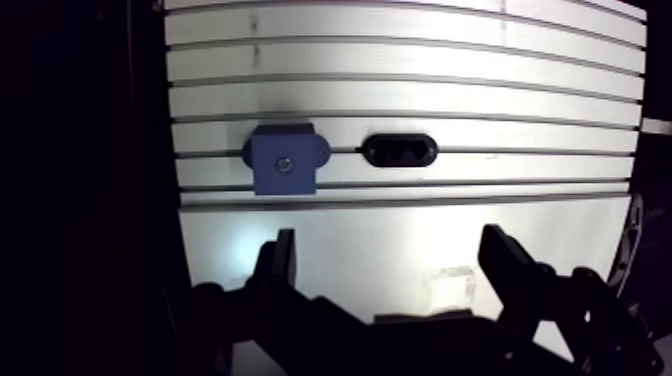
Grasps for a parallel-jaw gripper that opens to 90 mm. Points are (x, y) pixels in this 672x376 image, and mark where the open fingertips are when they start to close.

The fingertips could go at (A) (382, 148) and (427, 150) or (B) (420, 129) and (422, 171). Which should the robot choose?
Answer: B

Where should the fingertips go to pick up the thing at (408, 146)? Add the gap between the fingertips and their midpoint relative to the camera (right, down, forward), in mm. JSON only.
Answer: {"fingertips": [[400, 172], [409, 126]], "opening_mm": 65, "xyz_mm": [115, -58, 516]}

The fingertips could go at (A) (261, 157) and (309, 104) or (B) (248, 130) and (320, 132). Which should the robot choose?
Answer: B

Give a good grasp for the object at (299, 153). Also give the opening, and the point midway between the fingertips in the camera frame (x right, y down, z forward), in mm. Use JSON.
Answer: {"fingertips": [[248, 159], [320, 157]], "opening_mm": 90, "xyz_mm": [-46, -42, 477]}

